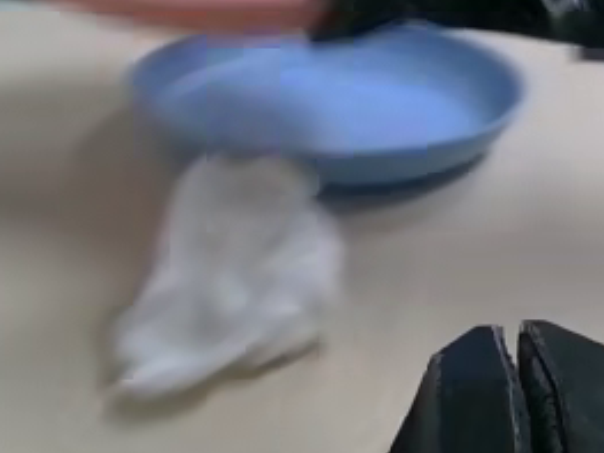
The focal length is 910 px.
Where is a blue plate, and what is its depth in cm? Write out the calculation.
Pixel: (398, 106)
Opposite edges: (153, 123), (519, 99)
Apparent size = √((519 − 153)² + (123 − 99)²) = 367 px
Actual size ≈ 17.4 cm
Depth = focal length × actual size ÷ apparent size = 910 × 17.4 ÷ 367 = 43.1 cm
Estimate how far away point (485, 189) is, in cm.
39.5
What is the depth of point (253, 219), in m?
0.285
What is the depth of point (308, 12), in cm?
31.2
